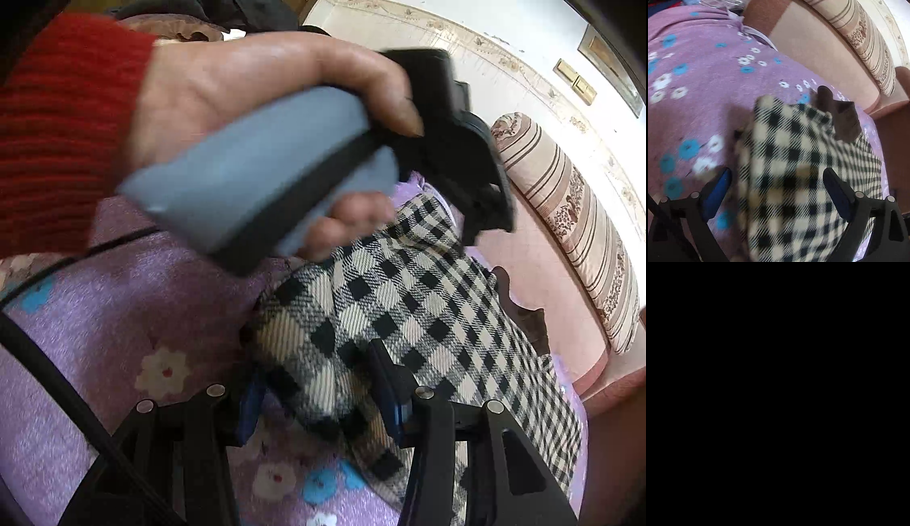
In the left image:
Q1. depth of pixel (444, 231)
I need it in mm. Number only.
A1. 226

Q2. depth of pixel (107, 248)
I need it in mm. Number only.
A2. 100

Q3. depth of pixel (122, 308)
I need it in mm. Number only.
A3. 90

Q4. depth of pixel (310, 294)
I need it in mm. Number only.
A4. 98

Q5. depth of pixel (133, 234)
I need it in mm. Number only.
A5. 114

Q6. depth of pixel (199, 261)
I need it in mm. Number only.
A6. 129

